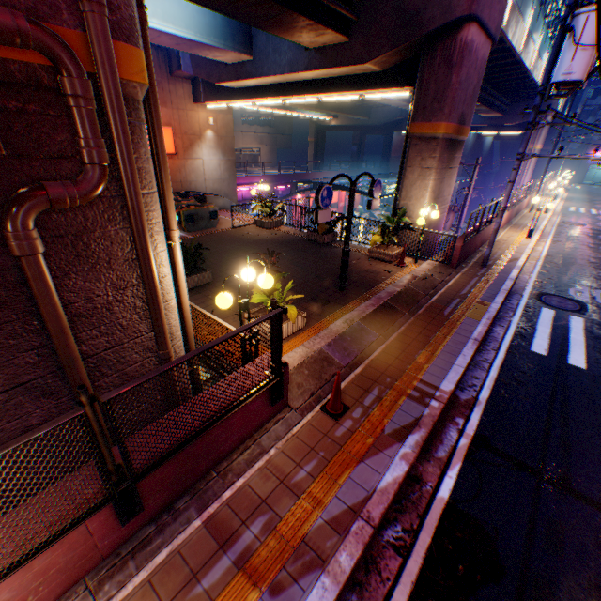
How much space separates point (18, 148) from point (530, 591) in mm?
7156

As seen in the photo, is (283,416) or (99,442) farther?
(283,416)

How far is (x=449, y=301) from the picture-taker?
948 centimetres

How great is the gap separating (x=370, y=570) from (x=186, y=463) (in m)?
2.55

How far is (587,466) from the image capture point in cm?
485

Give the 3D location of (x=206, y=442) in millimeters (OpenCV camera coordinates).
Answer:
(-1260, 1899, 4012)

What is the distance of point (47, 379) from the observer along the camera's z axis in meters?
3.67

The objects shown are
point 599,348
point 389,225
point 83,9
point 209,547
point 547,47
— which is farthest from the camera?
point 547,47

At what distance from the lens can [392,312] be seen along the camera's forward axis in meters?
8.47

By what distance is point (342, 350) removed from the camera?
677 centimetres

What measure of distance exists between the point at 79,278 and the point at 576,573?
6.91 metres

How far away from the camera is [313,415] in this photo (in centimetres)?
529

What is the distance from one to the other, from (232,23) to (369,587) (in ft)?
61.4

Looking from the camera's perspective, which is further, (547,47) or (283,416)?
(547,47)

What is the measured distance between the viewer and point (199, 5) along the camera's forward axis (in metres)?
9.04

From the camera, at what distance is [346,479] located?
4297 mm

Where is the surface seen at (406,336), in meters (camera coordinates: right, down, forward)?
(2.68, 0.92, 7.63)

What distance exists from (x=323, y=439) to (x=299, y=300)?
15.0 feet

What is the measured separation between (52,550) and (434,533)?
428 cm

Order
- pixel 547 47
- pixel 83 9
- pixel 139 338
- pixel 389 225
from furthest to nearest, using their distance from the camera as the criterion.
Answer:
pixel 547 47
pixel 389 225
pixel 139 338
pixel 83 9

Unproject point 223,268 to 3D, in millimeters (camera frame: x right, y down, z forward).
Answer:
(-2788, -1166, 10812)

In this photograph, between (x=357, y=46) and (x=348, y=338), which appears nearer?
(x=348, y=338)

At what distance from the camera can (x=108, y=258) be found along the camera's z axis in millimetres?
3756
